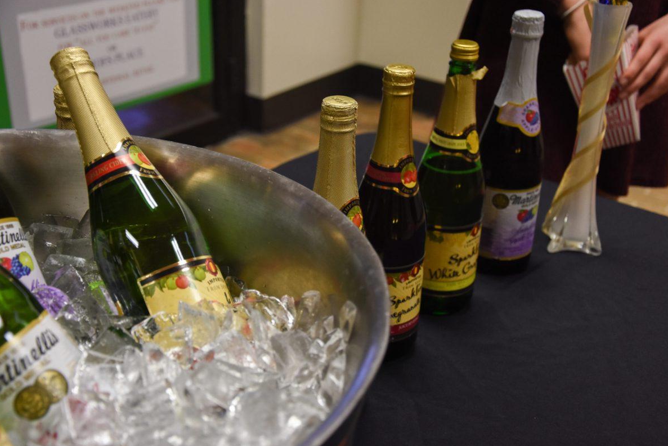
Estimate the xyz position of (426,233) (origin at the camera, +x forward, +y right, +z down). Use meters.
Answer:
(0.70, 0.10, 0.01)

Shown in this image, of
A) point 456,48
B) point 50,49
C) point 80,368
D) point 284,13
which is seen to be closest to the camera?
point 80,368

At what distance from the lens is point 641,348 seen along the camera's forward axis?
71cm

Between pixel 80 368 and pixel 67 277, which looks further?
pixel 67 277

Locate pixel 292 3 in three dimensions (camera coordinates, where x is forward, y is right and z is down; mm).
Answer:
(2694, -173, -912)

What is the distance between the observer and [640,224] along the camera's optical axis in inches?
37.8

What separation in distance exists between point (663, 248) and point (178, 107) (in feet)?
6.91

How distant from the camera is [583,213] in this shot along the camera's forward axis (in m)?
0.87

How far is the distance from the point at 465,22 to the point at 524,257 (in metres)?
0.70

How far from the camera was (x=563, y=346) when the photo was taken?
0.71m

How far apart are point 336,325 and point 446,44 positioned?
104 inches

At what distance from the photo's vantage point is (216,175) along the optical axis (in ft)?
1.94

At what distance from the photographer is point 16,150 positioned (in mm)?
630

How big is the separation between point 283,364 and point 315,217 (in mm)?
114

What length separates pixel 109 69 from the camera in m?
2.22

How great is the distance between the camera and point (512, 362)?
0.68m

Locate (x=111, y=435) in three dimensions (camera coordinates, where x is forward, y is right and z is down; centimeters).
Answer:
(39, -13, 13)

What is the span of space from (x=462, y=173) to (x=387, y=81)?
20 centimetres

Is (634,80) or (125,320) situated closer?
(125,320)

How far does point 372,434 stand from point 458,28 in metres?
2.54

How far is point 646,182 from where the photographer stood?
1.39 m

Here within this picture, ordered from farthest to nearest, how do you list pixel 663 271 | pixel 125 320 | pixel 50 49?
pixel 50 49 > pixel 663 271 > pixel 125 320

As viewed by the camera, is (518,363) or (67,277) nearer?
(67,277)
